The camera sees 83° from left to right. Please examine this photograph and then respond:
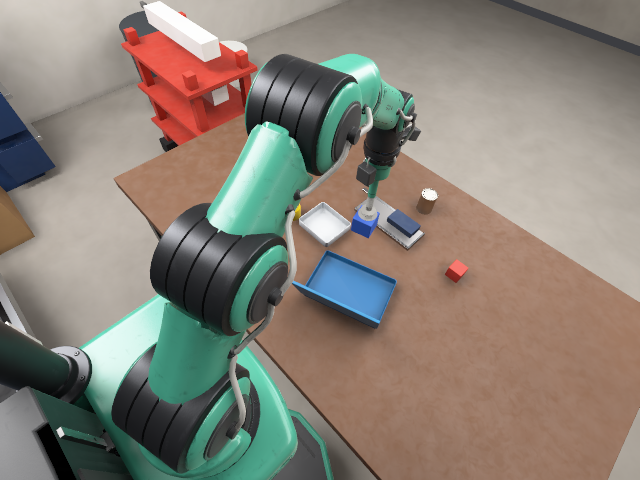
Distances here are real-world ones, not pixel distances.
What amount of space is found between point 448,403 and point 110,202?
2.33m

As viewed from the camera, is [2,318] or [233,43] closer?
[2,318]

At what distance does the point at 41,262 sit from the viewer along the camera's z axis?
2092 mm

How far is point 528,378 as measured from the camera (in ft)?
3.40

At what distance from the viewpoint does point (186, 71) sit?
1.92 meters

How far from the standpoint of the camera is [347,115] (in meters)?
0.31

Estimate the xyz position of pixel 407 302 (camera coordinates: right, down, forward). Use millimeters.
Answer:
(283, 202, 1164)

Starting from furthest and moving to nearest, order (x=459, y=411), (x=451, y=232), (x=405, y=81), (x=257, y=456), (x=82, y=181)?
(x=405, y=81) > (x=82, y=181) > (x=451, y=232) > (x=459, y=411) > (x=257, y=456)

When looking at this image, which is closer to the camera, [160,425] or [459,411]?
[160,425]

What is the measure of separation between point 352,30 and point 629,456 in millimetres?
4138

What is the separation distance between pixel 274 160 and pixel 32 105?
3413mm

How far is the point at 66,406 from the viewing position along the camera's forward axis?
0.42m

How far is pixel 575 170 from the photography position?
8.962 ft

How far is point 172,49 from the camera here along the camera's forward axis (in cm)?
205.1

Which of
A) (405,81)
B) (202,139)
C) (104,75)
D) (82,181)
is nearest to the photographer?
(202,139)

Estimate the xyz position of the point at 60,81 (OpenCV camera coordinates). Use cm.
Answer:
(-201.4, -123.0, 279.0)

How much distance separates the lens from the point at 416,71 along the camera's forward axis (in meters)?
3.48

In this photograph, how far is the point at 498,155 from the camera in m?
2.80

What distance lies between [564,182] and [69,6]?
3.79m

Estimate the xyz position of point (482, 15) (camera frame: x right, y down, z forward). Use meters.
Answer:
(1.937, -2.675, 4.283)

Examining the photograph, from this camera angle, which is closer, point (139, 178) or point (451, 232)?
point (451, 232)

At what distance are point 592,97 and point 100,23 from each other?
13.964ft

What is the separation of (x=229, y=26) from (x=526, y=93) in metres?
2.89
